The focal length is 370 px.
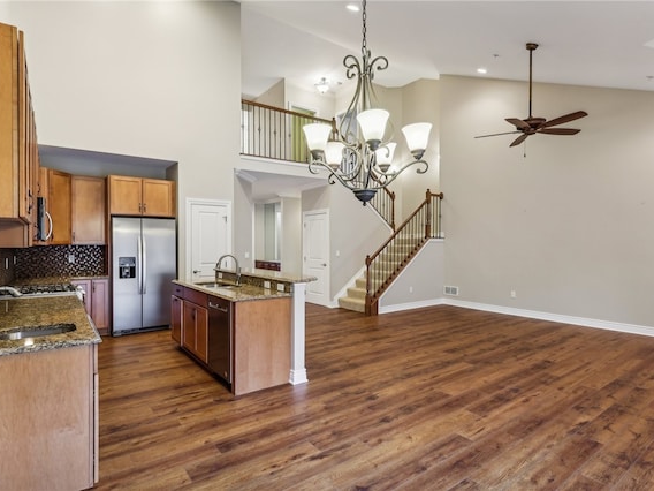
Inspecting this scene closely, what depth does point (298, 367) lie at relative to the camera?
365 cm

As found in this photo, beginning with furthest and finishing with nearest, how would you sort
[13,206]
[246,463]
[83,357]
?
[246,463]
[83,357]
[13,206]

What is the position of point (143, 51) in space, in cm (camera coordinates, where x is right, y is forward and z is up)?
(-274, 534, 289)

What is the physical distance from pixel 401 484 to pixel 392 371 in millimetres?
1871

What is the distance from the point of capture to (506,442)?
2.68 metres

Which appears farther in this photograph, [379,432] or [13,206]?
[379,432]

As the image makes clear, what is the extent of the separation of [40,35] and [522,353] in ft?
24.4

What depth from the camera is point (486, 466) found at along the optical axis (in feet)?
7.82

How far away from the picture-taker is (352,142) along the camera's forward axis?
3684 mm

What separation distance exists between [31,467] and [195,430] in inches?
41.6

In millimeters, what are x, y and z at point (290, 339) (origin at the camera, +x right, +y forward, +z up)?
(-370, 3647, -941)

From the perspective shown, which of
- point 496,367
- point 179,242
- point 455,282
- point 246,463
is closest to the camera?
point 246,463

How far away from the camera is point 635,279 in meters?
5.91

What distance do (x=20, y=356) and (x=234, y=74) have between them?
5.64 m

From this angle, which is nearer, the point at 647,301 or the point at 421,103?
the point at 647,301

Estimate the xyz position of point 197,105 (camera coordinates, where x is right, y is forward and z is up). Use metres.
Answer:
(-2.12, 5.88, 2.28)

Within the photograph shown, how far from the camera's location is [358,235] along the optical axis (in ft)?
26.8

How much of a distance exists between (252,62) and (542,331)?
7898 mm

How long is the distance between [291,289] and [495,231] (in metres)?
5.46

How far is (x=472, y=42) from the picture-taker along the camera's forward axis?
5.47 meters

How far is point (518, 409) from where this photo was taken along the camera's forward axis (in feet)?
10.5

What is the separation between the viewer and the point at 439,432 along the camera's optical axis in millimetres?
2776

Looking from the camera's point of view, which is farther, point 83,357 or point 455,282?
point 455,282
